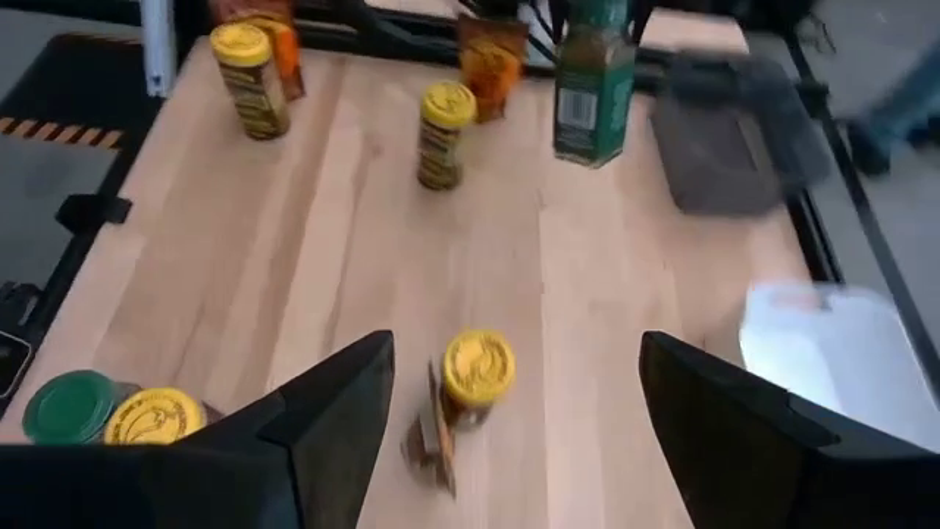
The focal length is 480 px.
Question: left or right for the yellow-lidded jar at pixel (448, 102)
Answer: left

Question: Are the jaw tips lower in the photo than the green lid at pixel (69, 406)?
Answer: no

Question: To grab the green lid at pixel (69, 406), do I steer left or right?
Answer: left

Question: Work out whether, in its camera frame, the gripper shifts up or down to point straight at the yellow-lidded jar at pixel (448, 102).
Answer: up

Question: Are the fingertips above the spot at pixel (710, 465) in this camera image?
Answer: yes

